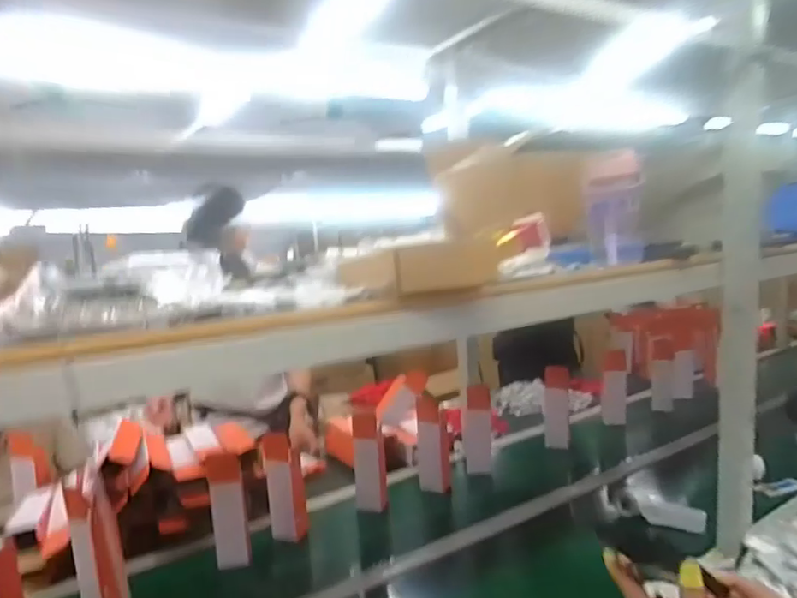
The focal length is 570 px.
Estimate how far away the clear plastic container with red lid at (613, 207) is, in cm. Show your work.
Edge pixels: (613, 150), (614, 265)
True size ≈ 19.1 cm
Size in pixels = √((614 - 613)² + (265 - 150)²) = 115 px
Depth = focal length × true size / size in pixels = 570 × 19.1 / 115 = 94.7 cm
